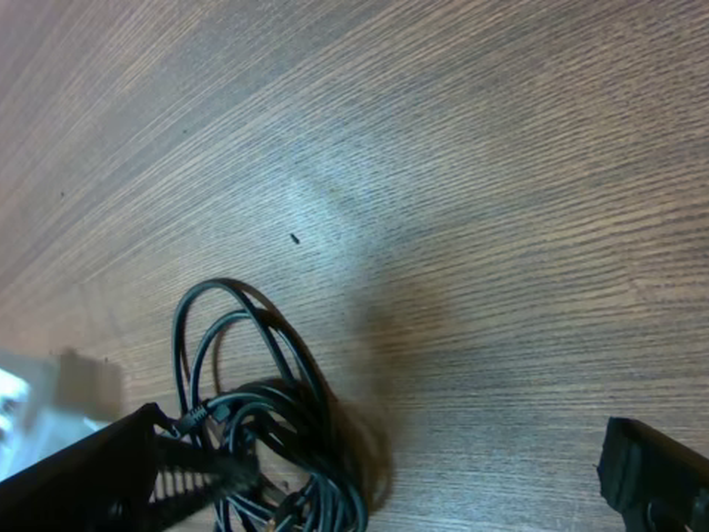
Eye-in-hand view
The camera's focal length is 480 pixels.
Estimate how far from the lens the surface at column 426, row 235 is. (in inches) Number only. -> 8.3
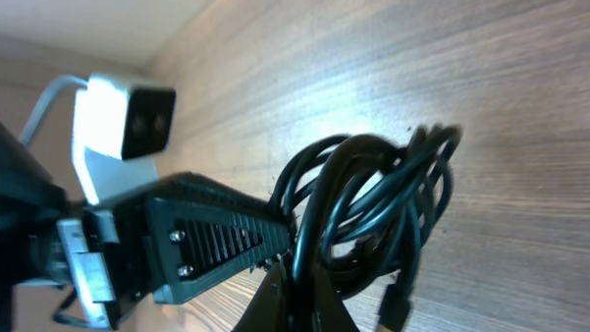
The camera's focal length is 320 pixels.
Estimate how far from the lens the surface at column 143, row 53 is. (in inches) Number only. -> 33.1
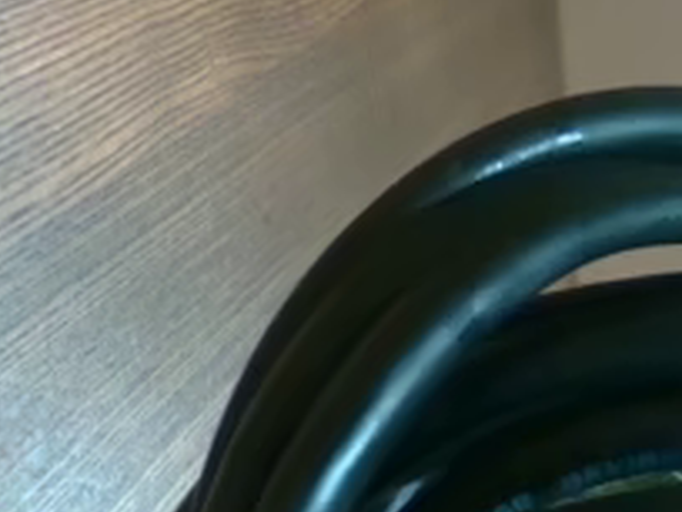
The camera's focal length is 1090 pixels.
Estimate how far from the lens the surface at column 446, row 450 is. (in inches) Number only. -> 3.5
